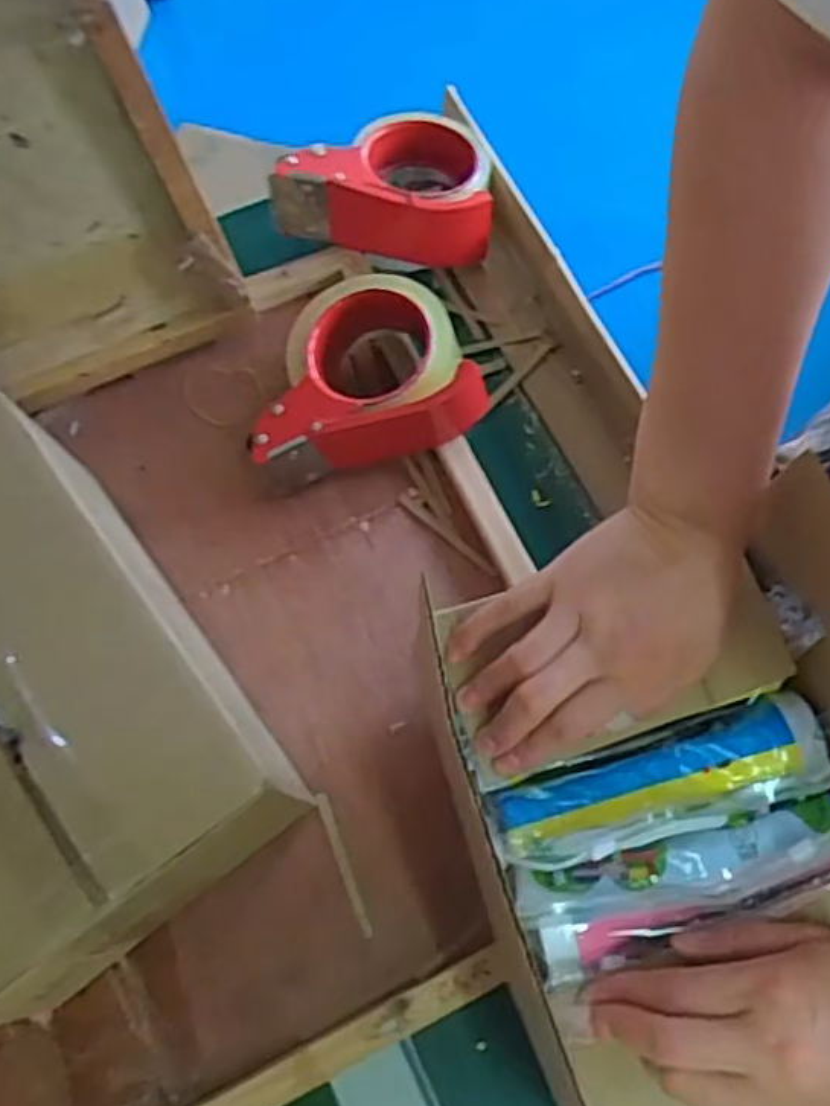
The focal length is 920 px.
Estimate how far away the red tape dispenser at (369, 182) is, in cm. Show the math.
Opposite edges: (270, 190), (490, 191)
Physical size ~ 15.3 cm
Apparent size = sqrt((490 - 270)**2 + (191 - 190)**2) = 220 px
Distance = focal length * physical size / apparent size = 920 * 15.3 / 220 = 64.0 cm
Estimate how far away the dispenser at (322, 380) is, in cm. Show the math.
Opposite edges: (247, 443), (484, 380)
Physical size ~ 15.6 cm
Apparent size = sqrt((484 - 247)**2 + (443 - 380)**2) = 245 px
Distance = focal length * physical size / apparent size = 920 * 15.6 / 245 = 58.6 cm
